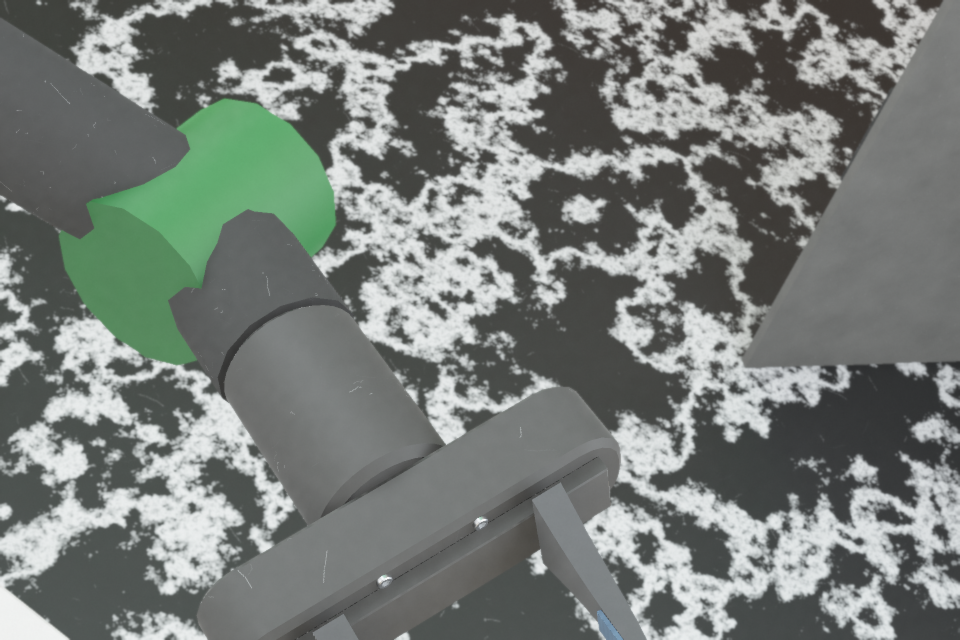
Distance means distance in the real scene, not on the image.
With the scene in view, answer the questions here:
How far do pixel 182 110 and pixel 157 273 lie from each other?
5.045ft

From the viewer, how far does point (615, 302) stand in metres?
2.002

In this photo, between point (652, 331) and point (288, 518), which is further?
point (652, 331)

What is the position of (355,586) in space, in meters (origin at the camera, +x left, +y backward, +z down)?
(0.037, -0.473, 0.079)

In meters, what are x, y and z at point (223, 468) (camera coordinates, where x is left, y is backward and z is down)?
(0.274, -1.708, 0.159)

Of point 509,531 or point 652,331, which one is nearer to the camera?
point 509,531

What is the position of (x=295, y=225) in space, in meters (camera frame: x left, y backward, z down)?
(0.067, -0.578, -0.034)

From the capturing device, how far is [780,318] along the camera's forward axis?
1.908 metres

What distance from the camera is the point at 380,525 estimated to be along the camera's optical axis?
19.01 inches

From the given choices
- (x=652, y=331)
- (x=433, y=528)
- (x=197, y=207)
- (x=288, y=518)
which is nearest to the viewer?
(x=433, y=528)

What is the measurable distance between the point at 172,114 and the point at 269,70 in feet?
0.534

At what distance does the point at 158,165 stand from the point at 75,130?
3.1 cm

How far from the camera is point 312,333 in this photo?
52.2cm

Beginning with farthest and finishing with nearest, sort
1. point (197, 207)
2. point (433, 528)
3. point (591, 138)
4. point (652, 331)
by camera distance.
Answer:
point (591, 138) → point (652, 331) → point (197, 207) → point (433, 528)

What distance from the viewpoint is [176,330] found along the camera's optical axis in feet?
1.855

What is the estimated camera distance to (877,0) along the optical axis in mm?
2575

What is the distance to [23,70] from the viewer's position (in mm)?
537

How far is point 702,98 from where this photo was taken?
90.82 inches

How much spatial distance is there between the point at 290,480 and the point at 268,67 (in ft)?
5.538

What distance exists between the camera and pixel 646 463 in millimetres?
1846

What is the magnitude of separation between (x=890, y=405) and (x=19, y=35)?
161.0 cm

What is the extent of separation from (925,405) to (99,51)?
3.778 feet
